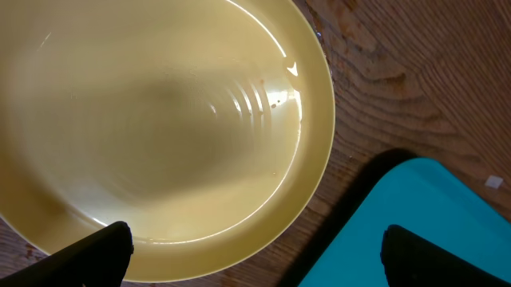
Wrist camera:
Vertically, in the gripper's view, how far is the plate at (168, 106) from the jaws' center line? -> About 0.023 meters up.
Determine the axial distance between the fingertips and the plate at (168, 106). -> About 0.084 meters, forward only.
